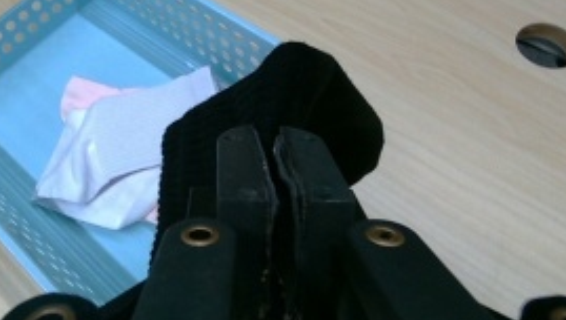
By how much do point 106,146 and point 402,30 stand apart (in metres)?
0.276

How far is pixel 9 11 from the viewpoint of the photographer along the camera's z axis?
0.368 m

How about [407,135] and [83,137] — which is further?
[407,135]

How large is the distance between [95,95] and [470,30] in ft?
1.084

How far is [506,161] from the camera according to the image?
1.198ft

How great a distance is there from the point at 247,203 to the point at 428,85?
1.141ft

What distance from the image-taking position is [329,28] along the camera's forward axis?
421 millimetres

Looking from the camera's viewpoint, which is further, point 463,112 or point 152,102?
point 463,112

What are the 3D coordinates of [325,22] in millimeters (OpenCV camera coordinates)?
(38, -127, 423)

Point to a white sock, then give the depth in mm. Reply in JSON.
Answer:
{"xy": [112, 152], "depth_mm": 334}

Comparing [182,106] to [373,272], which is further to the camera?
[182,106]

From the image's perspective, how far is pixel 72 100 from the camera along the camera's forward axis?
368 millimetres

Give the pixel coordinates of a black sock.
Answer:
(276,108)

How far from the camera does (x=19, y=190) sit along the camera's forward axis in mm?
346

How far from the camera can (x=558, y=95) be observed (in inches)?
15.34

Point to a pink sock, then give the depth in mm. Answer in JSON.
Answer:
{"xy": [81, 93], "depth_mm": 367}

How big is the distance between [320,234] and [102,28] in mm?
409

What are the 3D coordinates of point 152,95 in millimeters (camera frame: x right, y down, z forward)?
(-105, -52, 357)

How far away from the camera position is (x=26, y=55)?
403mm

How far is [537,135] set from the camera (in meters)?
0.374
